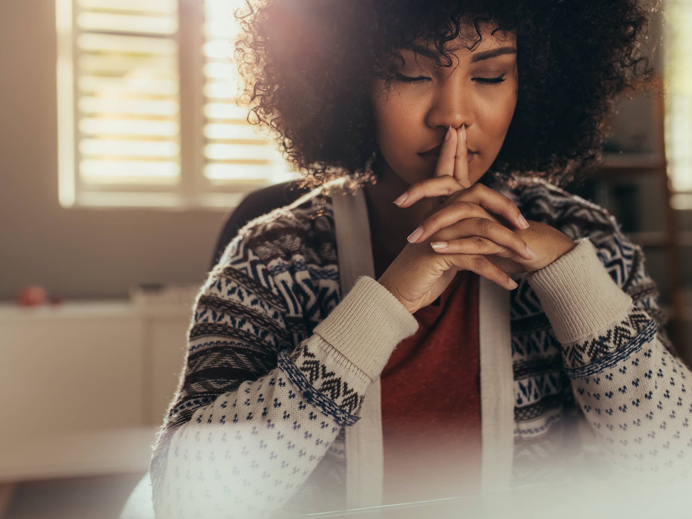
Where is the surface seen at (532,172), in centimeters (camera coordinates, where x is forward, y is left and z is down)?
(98, -29, -14)

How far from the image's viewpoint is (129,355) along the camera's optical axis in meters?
2.10

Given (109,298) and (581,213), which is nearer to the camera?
(581,213)

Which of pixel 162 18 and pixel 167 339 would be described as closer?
pixel 167 339

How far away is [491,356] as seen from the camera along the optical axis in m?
0.78

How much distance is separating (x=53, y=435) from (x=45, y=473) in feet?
0.40

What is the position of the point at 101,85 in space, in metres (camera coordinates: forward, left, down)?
(2.49, 0.97, -0.69)

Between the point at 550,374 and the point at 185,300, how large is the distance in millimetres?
1608

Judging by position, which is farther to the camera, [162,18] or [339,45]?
[162,18]

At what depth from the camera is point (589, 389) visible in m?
0.68

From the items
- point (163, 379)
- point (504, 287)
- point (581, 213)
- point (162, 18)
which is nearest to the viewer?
point (504, 287)

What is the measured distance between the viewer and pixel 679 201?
314 cm

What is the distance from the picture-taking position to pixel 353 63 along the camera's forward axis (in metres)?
0.79

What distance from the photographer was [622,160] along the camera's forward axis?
286 centimetres

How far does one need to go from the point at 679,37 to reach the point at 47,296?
3.20 metres

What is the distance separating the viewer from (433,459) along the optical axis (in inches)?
30.2

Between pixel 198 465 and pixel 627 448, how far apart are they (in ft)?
1.50

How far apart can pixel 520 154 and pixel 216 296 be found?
504mm

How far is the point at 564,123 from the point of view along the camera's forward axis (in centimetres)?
92

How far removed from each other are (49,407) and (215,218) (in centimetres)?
95

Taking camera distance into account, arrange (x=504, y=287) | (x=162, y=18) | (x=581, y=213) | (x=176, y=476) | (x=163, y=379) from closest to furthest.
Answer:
(x=176, y=476)
(x=504, y=287)
(x=581, y=213)
(x=163, y=379)
(x=162, y=18)

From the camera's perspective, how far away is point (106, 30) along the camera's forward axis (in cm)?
248

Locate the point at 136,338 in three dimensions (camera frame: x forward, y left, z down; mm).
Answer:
(2108, 701, 265)
